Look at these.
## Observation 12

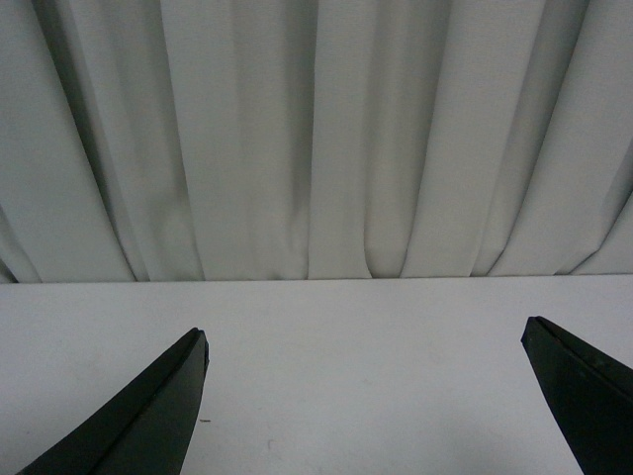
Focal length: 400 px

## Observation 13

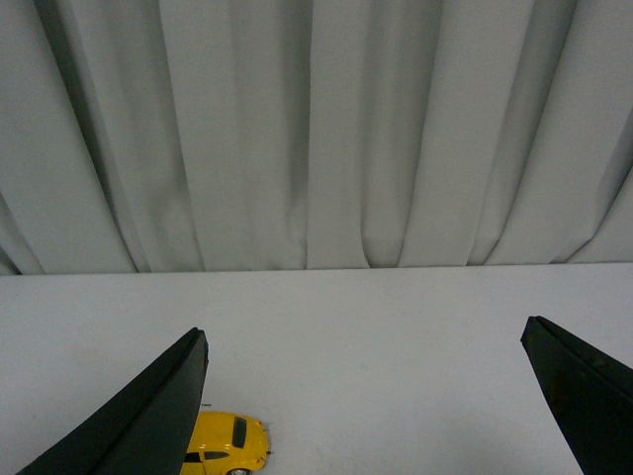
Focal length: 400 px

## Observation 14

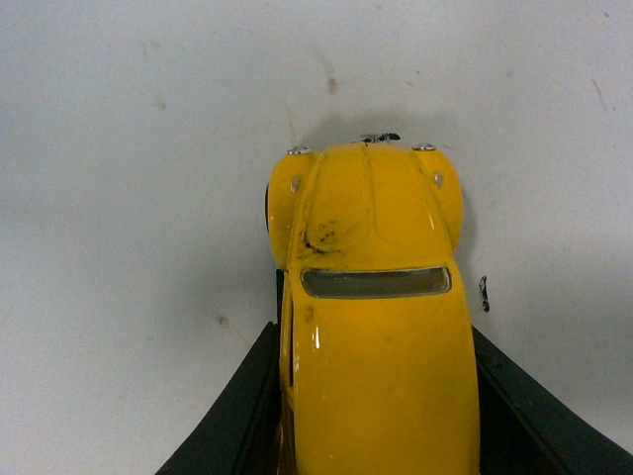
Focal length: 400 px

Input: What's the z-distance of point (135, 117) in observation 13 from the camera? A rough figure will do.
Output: 17 in.
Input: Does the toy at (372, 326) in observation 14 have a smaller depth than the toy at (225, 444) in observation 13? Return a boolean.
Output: True
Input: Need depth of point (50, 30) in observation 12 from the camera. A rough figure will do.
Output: 15 in.
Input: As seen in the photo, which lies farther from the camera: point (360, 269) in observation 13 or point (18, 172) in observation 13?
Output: Point (360, 269) in observation 13.
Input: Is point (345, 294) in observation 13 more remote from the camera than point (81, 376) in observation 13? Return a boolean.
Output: True
